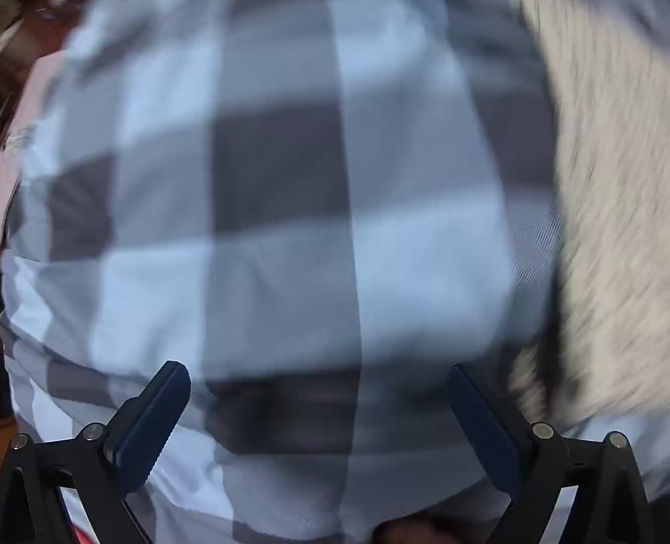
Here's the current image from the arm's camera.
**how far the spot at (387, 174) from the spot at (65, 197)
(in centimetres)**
21.0

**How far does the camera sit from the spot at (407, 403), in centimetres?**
13.1

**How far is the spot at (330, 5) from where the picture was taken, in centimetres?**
14.1

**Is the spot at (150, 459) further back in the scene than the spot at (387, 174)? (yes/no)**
No

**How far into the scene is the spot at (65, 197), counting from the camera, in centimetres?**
15.0

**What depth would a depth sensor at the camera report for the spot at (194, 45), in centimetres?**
15.1

